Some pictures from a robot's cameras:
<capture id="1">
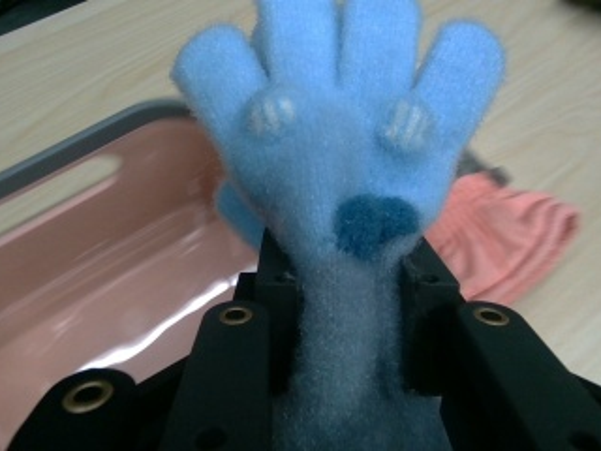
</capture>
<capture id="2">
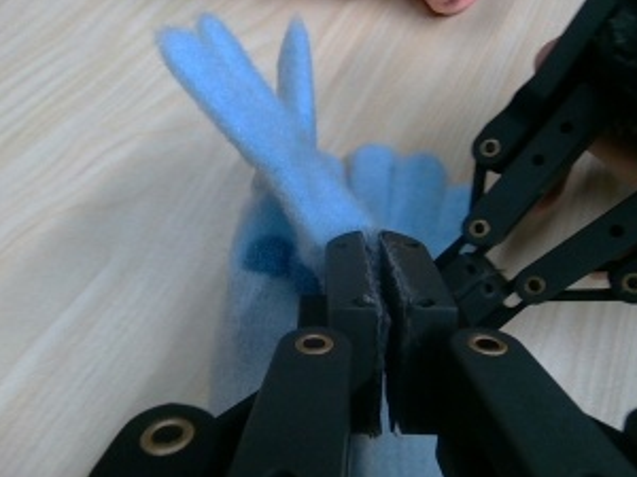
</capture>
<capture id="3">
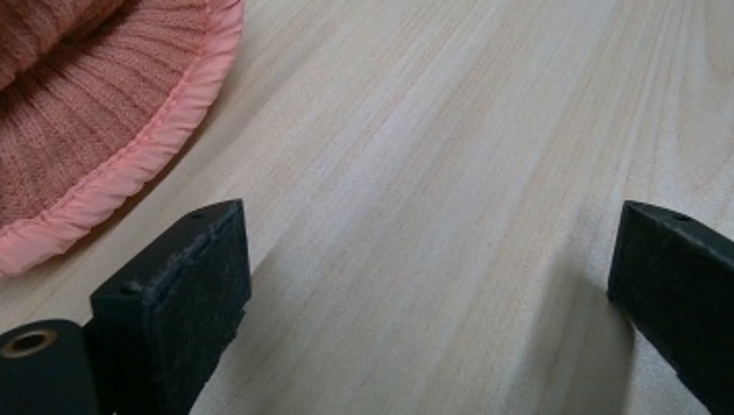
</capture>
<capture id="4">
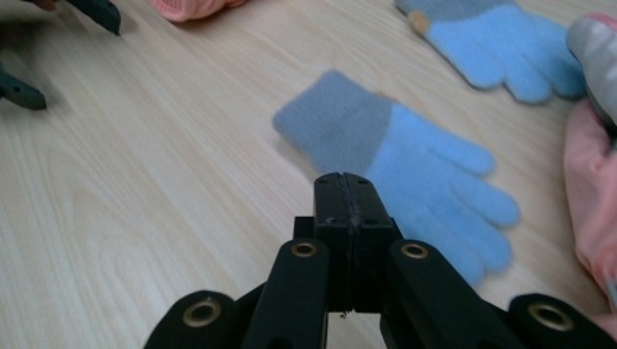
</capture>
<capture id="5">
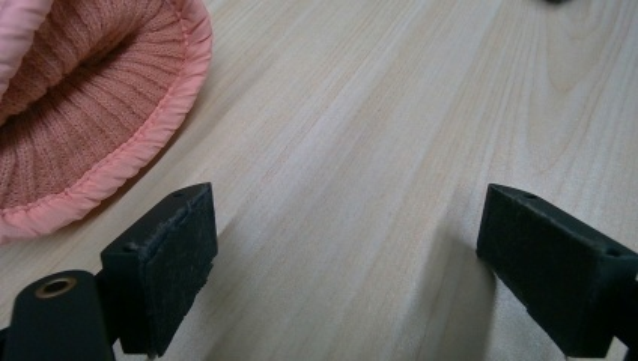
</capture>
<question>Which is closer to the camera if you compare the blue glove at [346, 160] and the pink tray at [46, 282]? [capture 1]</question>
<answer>Going with the blue glove.</answer>
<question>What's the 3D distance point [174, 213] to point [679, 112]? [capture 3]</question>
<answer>About 142 mm, straight-line.</answer>
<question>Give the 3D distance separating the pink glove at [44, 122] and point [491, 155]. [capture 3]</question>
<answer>Straight line: 105 mm.</answer>
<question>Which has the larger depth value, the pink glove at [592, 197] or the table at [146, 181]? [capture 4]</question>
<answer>The table is deeper.</answer>
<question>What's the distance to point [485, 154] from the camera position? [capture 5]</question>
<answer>It's about 122 mm away.</answer>
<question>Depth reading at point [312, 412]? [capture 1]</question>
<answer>I'd estimate 76 mm.</answer>
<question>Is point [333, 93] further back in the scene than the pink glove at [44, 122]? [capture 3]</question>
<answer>Yes</answer>
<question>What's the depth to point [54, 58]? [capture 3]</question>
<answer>Around 101 mm.</answer>
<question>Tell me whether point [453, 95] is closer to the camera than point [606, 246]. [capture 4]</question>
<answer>No</answer>
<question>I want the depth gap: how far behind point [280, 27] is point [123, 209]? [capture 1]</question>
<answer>My estimate is 145 mm.</answer>
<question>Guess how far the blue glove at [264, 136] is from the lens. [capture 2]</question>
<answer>Roughly 120 mm.</answer>
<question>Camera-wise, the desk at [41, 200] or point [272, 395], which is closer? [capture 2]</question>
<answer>It's point [272, 395].</answer>
